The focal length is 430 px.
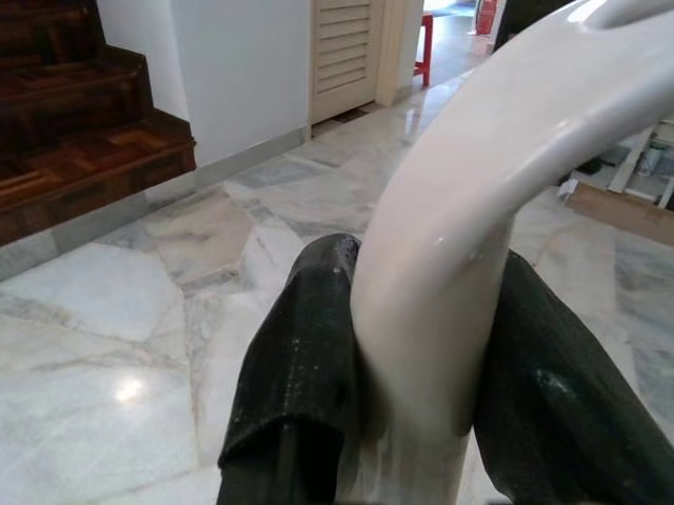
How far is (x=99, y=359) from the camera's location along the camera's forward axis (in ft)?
2.959

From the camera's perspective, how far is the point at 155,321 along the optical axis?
994mm

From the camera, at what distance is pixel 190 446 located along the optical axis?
2.547 feet

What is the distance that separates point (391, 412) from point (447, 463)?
2.2cm

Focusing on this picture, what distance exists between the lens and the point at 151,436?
2.583ft

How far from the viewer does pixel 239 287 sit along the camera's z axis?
1.103 metres

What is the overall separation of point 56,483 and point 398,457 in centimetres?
89.4

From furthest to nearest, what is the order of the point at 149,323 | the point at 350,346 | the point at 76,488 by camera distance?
1. the point at 149,323
2. the point at 76,488
3. the point at 350,346

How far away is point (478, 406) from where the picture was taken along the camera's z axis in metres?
0.069

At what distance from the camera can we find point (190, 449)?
2.537ft

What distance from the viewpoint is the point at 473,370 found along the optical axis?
6.4cm

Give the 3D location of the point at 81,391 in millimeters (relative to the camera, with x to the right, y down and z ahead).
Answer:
(-509, 292, 843)

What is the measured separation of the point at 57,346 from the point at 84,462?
288 mm

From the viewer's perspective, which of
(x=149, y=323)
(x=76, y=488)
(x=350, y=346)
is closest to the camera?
(x=350, y=346)

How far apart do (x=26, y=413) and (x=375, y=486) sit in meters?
0.983

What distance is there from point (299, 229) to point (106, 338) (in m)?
0.607

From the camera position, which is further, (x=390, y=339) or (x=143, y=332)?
(x=143, y=332)

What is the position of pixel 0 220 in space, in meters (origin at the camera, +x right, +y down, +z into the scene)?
(-0.802, -0.058, 1.013)

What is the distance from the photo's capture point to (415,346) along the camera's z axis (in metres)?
0.059

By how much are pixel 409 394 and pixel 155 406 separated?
0.900 metres

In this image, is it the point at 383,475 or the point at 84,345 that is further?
the point at 84,345

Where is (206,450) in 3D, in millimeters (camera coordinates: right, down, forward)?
(-238, 376, 773)

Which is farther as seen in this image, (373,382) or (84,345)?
(84,345)
